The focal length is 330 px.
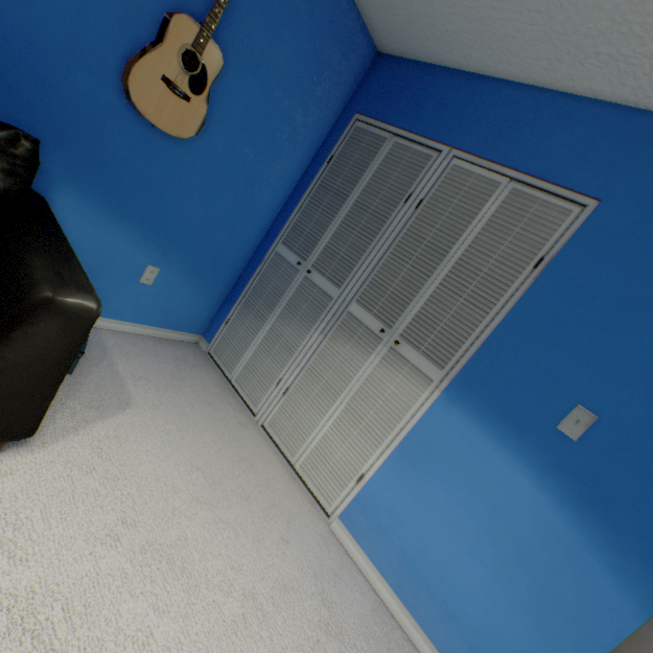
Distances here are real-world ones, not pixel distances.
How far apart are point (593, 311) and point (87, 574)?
2098 millimetres

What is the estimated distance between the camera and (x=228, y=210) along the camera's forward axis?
226cm

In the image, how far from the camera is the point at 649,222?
1.37 metres

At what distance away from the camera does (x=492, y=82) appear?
1830mm

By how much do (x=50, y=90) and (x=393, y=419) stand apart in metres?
2.17

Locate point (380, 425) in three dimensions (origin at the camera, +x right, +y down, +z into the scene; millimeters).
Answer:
(298, 546, 1830)

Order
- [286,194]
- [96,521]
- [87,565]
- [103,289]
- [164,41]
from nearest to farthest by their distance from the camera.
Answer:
[87,565] < [96,521] < [164,41] < [103,289] < [286,194]

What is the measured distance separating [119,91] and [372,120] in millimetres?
1455

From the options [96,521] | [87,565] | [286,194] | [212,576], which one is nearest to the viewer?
[87,565]

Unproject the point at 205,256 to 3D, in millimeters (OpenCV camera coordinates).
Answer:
(-848, -489, 2348)

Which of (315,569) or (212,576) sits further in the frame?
(315,569)

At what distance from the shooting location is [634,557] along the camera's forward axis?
122 cm

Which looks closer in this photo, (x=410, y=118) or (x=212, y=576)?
(x=212, y=576)

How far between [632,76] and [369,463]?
208cm

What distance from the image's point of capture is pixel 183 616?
3.61 ft

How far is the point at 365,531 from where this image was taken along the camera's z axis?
1.76 metres

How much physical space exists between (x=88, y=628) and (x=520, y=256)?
6.94 feet

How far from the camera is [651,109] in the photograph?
1424mm

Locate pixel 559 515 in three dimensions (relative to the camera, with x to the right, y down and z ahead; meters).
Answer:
(0.95, 0.77, 1.35)

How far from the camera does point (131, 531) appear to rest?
4.04ft

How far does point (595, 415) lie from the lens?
4.44ft

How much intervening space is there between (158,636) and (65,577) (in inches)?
13.2

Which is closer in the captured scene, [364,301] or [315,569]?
[315,569]
